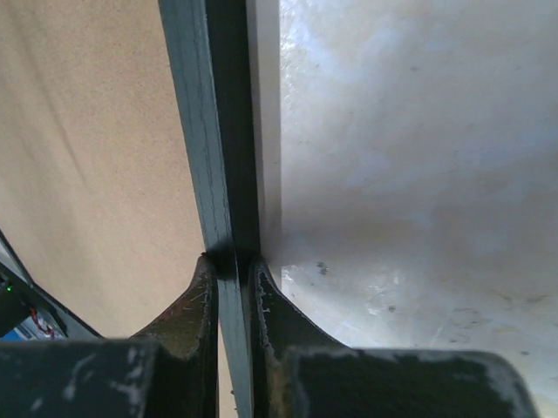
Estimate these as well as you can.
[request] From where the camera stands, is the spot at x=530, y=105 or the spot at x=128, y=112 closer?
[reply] The spot at x=530, y=105
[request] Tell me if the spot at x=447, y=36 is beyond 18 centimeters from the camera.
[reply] No
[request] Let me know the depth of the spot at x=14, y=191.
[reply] Roughly 28.1 centimeters
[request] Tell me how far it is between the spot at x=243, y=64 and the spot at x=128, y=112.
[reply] Roughly 5.4 centimeters
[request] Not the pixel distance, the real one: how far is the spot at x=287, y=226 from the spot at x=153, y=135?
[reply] Roughly 5.7 centimeters
